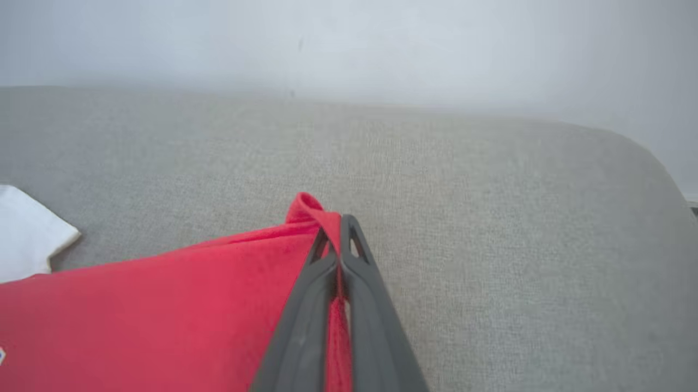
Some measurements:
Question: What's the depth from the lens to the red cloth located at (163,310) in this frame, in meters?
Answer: 0.191 meters

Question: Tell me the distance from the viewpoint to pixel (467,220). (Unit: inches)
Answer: 9.5 inches

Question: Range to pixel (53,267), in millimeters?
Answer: 214 millimeters

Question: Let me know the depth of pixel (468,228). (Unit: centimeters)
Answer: 23.8 centimeters

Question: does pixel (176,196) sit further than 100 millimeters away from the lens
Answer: Yes

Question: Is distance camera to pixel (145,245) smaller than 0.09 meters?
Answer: No

